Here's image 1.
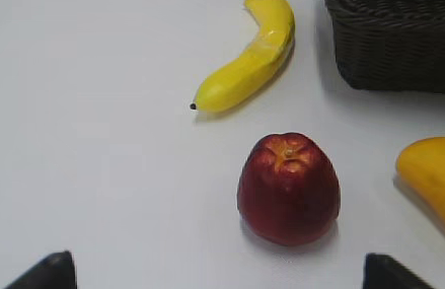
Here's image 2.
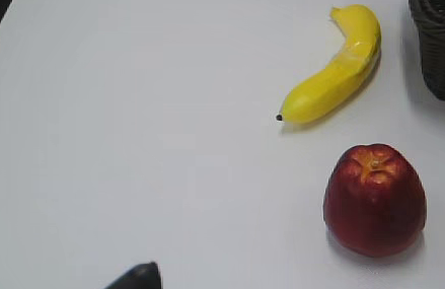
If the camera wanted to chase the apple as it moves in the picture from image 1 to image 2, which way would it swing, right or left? right
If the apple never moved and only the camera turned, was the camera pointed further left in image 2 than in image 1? yes
